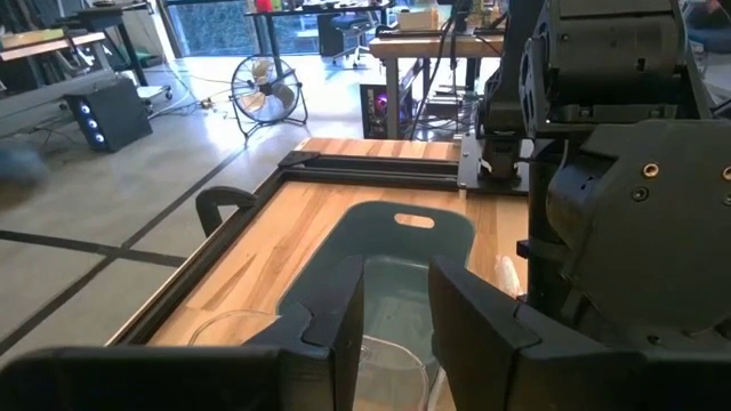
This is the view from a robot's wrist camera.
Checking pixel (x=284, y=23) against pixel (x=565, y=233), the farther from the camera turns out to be pixel (x=284, y=23).
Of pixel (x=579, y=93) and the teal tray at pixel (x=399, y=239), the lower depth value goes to pixel (x=579, y=93).
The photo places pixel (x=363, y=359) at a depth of 25.9 cm.
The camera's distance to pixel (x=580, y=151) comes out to 17.0 cm.
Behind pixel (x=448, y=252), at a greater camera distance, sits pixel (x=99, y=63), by 290.3 cm.
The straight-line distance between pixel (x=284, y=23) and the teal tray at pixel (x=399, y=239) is 465.8 cm.
